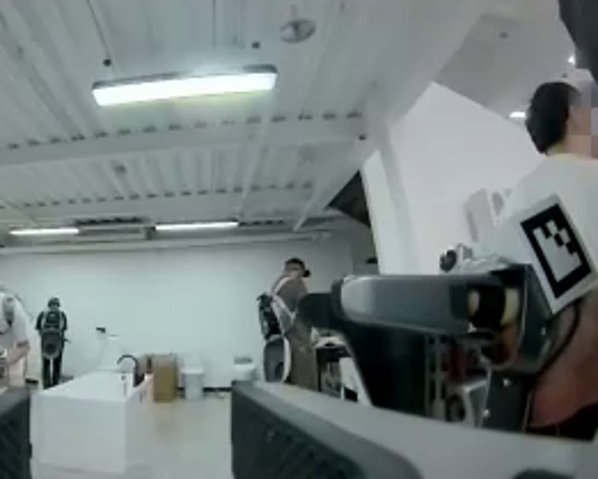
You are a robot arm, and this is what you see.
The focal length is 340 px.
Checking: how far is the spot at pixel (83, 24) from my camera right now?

1.55 m.

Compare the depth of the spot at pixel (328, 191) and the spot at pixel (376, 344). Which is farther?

The spot at pixel (328, 191).

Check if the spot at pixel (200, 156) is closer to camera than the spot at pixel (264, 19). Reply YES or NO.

NO.

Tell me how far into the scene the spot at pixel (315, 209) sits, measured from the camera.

5.09 m.

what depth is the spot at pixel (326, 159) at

4.08 m.

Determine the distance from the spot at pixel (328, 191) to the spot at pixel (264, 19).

2.65 m.

